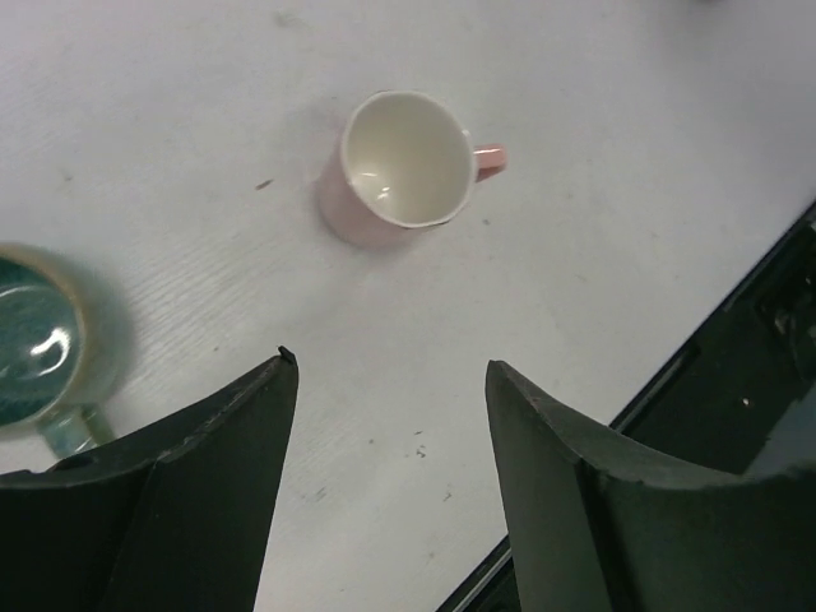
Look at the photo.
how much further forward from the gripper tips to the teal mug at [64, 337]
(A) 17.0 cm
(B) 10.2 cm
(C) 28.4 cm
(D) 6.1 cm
(B) 10.2 cm

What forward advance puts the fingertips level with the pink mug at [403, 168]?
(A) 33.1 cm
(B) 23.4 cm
(B) 23.4 cm

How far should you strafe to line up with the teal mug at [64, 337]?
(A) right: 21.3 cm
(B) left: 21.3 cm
(B) left: 21.3 cm

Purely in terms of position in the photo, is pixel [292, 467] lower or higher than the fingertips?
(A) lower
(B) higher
(A) lower

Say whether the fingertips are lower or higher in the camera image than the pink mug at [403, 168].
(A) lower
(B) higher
(A) lower

